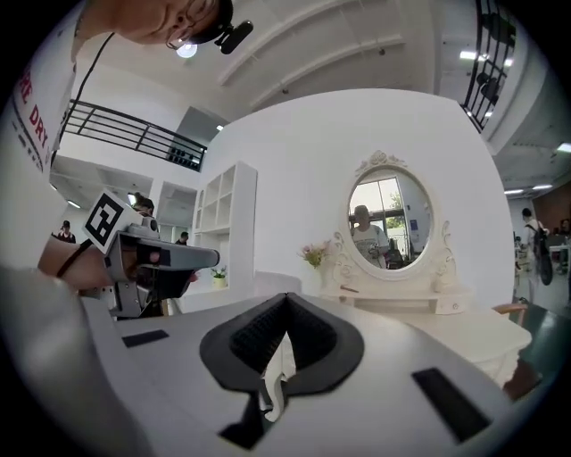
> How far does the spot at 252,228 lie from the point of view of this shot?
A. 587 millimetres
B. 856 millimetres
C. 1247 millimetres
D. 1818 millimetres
C. 1247 millimetres
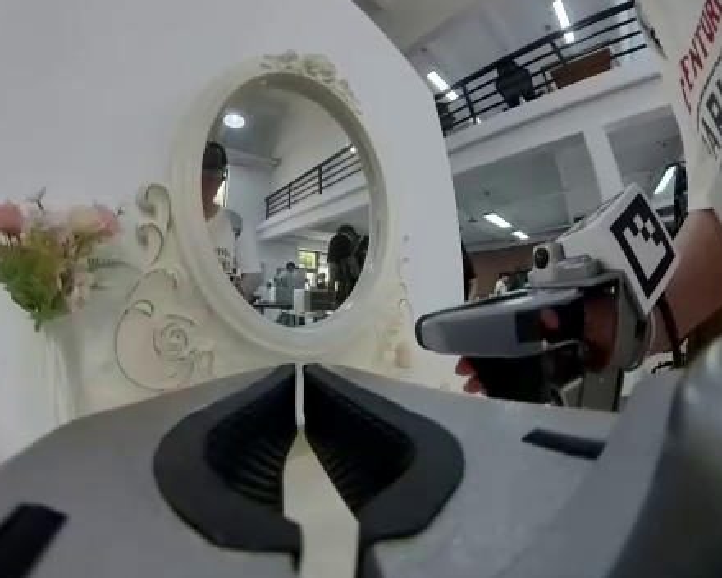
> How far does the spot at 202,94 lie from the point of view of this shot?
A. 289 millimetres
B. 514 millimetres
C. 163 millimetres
A. 289 millimetres
